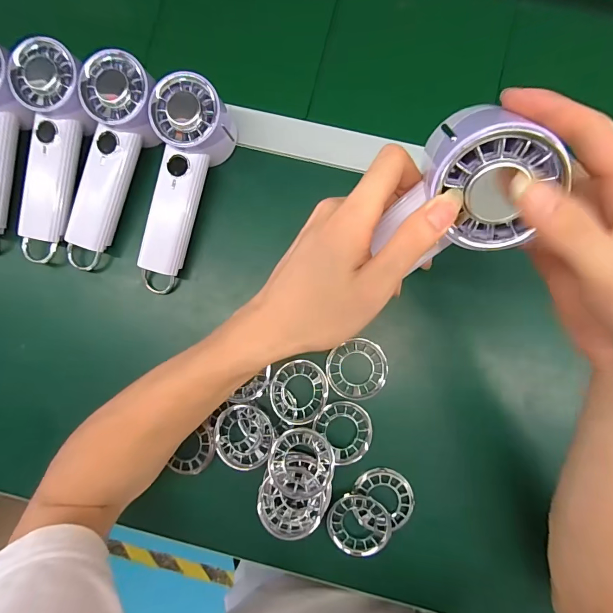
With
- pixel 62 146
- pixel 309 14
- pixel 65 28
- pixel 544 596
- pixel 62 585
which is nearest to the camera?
pixel 62 585

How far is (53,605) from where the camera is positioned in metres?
0.201

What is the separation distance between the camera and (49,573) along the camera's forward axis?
21.3 cm

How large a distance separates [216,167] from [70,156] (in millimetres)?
140

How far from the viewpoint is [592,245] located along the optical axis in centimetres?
16.2

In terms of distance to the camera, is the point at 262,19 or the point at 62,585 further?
the point at 262,19

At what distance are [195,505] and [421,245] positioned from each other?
1.292 feet

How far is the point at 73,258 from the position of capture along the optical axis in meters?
0.374

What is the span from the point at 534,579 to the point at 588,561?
0.091 m

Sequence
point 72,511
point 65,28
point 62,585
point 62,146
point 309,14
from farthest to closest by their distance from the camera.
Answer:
point 65,28, point 309,14, point 62,146, point 72,511, point 62,585

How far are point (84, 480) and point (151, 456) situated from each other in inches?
1.83

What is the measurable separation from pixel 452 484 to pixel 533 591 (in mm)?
101

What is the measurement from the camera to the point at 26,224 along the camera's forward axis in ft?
1.190

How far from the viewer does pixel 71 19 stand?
3.015 feet

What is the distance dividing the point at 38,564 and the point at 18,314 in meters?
0.258

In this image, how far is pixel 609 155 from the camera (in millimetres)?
178

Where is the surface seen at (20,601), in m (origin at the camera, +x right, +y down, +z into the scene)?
(-0.152, 0.157, 0.197)

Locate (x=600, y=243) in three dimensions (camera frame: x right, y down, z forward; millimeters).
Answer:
(127, -27, 160)

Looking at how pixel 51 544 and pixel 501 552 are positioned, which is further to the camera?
pixel 501 552

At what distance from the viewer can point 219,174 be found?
37.6cm

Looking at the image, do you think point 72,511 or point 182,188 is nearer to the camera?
point 72,511

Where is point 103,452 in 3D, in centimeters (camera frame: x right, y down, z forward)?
(-14.5, 10.5, 26.5)

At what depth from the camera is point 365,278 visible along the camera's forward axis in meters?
0.190
